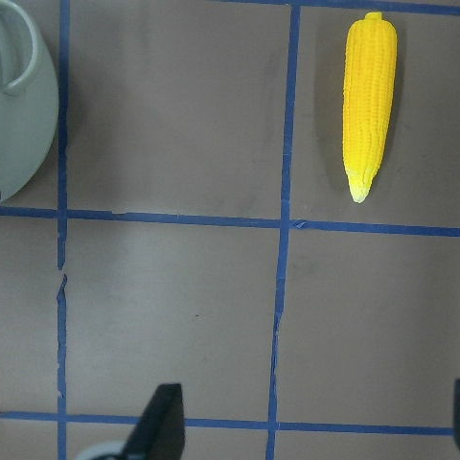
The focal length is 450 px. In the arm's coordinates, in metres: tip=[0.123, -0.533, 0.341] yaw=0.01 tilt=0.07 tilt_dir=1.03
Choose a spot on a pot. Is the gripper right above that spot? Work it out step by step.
Pot: pixel (15, 80)
Going straight down, the gripper lands at: (286, 268)
Offset right in the image ≈ -0.215 m
Offset up in the image ≈ 0.174 m
Image right, in the arm's axes = (cos(yaw), sin(yaw)) = (cos(0.01), sin(0.01)) = (1.000, 0.010)
Image up, in the arm's axes = (-sin(yaw), cos(yaw)) = (-0.010, 1.000)
Move = offset right × image right + offset up × image up = -0.215 × (1.000, 0.010) + 0.174 × (-0.010, 1.000) = (-0.217, 0.172) m
Goal = tip + move = (0.123, -0.533) + (-0.217, 0.172) = (-0.094, -0.361) m
Length of the move = √((-0.217)² + 0.172²) = 0.277 m
Lined up (within 0.02 m)? 0.277 ≥ 0.02, so no
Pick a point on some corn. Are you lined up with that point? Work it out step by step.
Corn: pixel (371, 38)
Going straight down, the gripper lands at: (286, 268)
Offset right in the image ≈ 0.087 m
Offset up in the image ≈ 0.231 m
Image right, in the arm's axes = (cos(yaw), sin(yaw)) = (cos(0.01), sin(0.01)) = (1.000, 0.010)
Image up, in the arm's axes = (-sin(yaw), cos(yaw)) = (-0.010, 1.000)
Move = offset right × image right + offset up × image up = 0.087 × (1.000, 0.010) + 0.231 × (-0.010, 1.000) = (0.085, 0.232) m
Goal = tip + move = (0.123, -0.533) + (0.085, 0.232) = (0.208, -0.301) m
Length of the move = √(0.085² + 0.232²) = 0.247 m
Lined up (within 0.02 m)? 0.247 ≥ 0.02, so no
